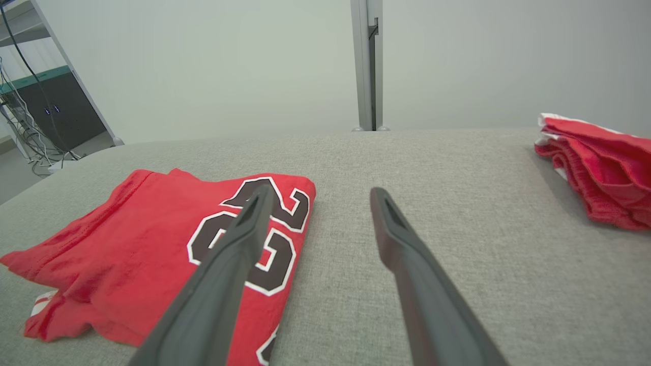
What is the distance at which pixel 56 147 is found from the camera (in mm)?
1357

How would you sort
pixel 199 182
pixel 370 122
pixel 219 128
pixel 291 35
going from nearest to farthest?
1. pixel 199 182
2. pixel 291 35
3. pixel 370 122
4. pixel 219 128

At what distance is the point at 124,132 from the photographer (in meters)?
0.949

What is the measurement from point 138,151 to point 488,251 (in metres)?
0.577

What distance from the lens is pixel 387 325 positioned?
0.149 m

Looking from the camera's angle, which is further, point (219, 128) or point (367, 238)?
point (219, 128)

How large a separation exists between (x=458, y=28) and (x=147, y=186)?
633 millimetres

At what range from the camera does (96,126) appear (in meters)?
1.635

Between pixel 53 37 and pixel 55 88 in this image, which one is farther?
pixel 55 88

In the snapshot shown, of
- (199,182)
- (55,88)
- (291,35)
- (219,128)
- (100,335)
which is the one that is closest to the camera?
(100,335)

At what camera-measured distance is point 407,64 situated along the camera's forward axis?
583mm

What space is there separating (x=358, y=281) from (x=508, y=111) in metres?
0.630

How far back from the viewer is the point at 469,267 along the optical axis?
172mm

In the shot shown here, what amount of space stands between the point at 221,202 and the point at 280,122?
1.908ft

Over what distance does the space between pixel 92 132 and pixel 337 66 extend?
6.097 feet

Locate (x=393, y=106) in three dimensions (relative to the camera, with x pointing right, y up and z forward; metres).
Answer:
(0.179, 0.193, 0.647)

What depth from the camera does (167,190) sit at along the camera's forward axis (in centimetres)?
23.9

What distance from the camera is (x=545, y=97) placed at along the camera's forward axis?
548 mm

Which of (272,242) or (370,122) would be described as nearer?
(272,242)

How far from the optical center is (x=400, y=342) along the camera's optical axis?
14.2 cm

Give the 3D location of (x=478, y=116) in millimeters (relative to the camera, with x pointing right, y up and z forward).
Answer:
(379, 159, 607)

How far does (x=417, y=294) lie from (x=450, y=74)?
2.096 feet

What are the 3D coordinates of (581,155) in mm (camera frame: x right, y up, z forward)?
(206, 20, 190)
